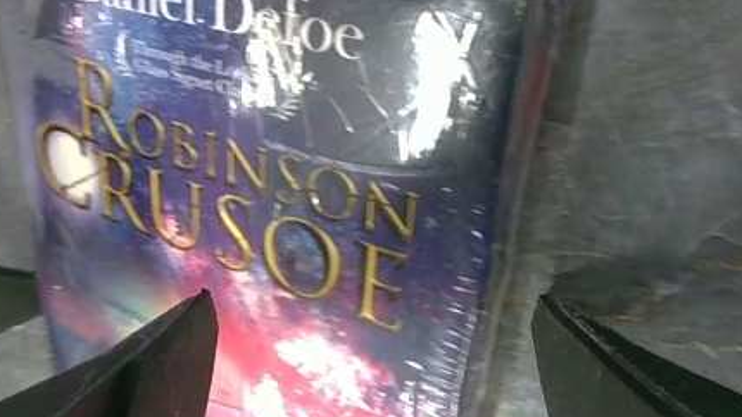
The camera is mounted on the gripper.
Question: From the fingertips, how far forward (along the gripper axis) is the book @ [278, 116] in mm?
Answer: 31

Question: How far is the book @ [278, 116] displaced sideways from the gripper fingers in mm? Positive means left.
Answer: +21

